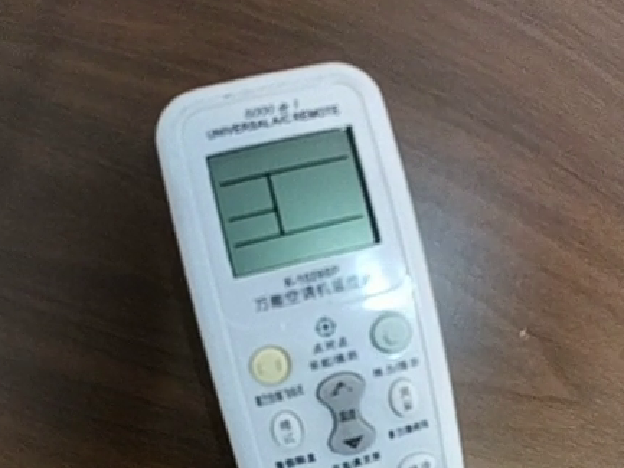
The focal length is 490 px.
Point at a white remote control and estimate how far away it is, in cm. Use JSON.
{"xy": [290, 199], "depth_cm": 9.6}
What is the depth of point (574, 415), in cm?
12.5
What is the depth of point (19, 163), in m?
0.113
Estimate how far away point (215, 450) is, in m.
0.118
